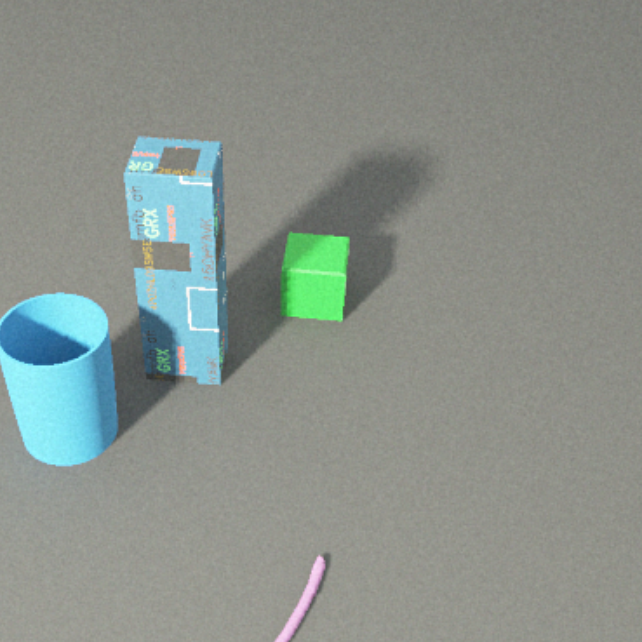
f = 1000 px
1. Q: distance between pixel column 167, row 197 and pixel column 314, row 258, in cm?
13 cm
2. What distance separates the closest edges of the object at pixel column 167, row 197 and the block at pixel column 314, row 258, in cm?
4 cm
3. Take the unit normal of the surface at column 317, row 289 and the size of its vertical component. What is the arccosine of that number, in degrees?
90 degrees
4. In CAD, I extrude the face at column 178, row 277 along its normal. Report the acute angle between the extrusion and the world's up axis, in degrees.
90 degrees
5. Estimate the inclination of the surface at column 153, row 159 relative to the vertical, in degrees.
90 degrees
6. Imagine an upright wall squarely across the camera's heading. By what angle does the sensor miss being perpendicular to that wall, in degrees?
48 degrees
